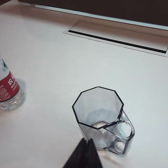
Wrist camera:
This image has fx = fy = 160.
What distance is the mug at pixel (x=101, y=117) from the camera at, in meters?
0.331 meters.
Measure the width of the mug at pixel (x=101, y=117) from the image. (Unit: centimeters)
7.9 centimeters.
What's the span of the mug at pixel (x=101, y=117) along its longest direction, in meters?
0.136 meters.
